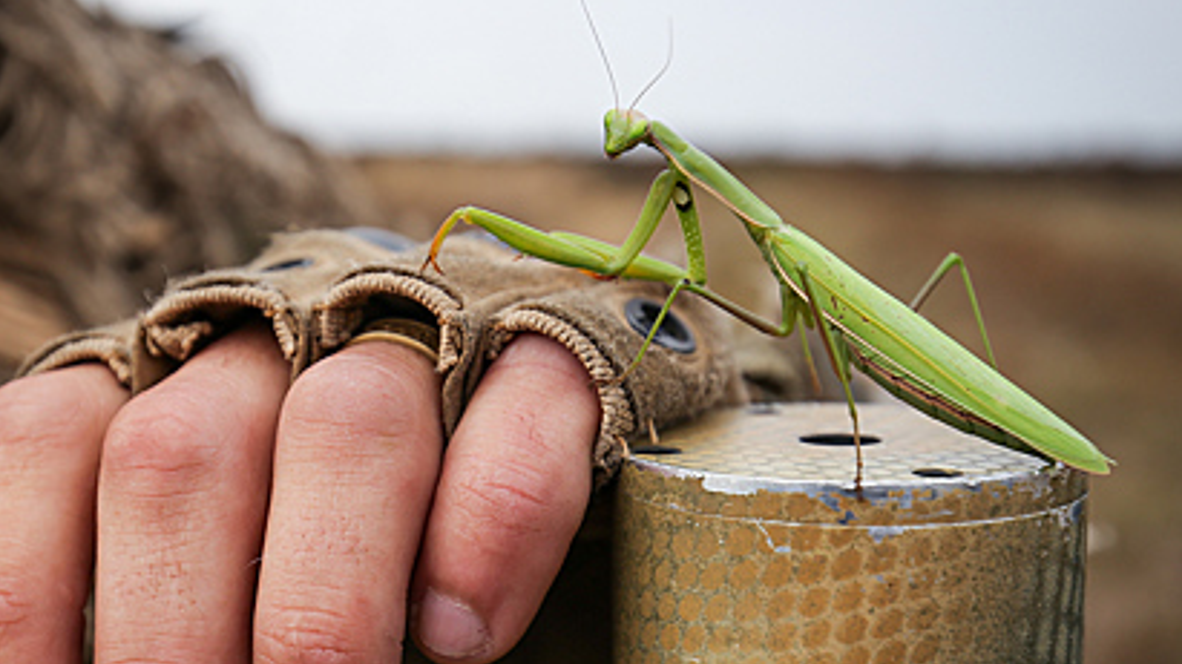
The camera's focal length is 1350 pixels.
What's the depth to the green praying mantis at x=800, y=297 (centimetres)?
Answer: 18.3 cm
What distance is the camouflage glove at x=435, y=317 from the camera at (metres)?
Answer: 0.149 m
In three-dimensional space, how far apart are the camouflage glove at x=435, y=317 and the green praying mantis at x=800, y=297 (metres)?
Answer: 0.057 m
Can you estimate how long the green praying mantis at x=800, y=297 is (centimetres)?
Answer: 8.9 cm
